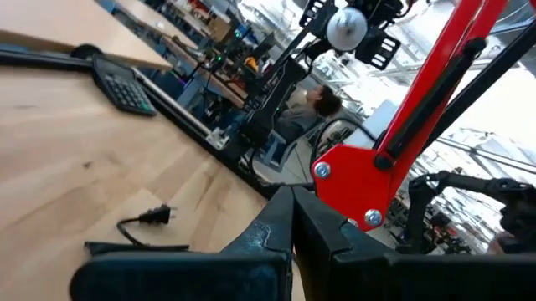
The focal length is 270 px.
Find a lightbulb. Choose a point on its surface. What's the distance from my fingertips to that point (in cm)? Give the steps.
Where the fingertips would meet: pixel (294, 199), depth ≈ 11.0 cm
Lightbulb: pixel (356, 28), depth ≈ 41.1 cm
Ahead = object depth - fingertip depth = 41.1 - 11.0 = 30.1 cm
Right of the fingertips ≈ 12.2 cm
Down from the fingertips ≈ -21.0 cm
Total distance = √(ahead² + right² + down²) = √(30.1² + 12.2² + (-21.0)²) = 38.7 cm
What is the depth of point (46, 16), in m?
0.659
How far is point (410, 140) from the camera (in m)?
0.158
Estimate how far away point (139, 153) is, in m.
0.495
